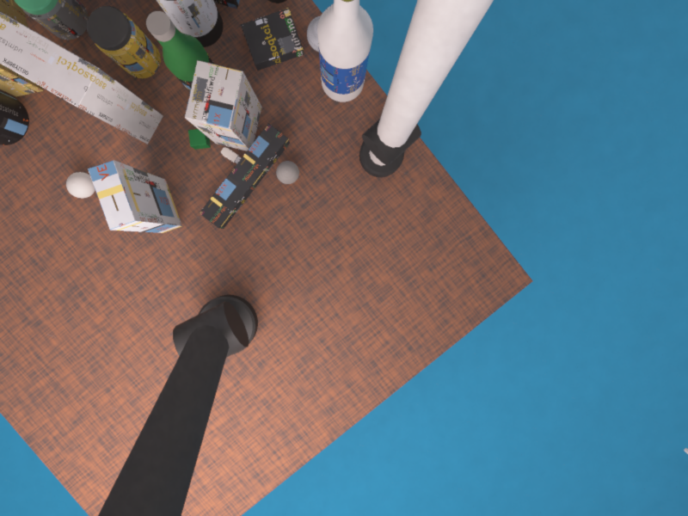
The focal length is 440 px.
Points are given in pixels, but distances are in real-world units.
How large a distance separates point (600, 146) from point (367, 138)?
1125 millimetres

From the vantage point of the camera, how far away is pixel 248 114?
0.704 metres

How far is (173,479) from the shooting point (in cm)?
36.2

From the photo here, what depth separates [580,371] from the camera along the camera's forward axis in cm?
143.3

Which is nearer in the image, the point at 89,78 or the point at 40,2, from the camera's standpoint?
the point at 89,78

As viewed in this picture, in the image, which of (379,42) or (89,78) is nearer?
(89,78)

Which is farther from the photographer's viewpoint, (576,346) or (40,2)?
(576,346)

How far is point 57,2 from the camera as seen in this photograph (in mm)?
692

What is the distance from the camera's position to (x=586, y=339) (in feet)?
4.690

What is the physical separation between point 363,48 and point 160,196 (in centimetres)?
39.9

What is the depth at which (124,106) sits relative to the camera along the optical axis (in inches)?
26.01

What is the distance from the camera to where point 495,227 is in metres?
1.411

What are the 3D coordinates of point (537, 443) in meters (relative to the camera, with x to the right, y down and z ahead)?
(0.631, 0.603, 1.438)

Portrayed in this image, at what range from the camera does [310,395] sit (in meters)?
0.805

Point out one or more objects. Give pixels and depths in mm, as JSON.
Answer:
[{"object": "box", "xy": [224, 106], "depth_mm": 623}, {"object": "block", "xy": [199, 139], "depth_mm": 758}, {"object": "ball", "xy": [287, 172], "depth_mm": 751}]

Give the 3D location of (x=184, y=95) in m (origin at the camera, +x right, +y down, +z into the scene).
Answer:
(-0.282, -0.287, 0.782)

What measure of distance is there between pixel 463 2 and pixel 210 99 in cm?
45.5

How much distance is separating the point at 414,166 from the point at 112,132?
1.769ft
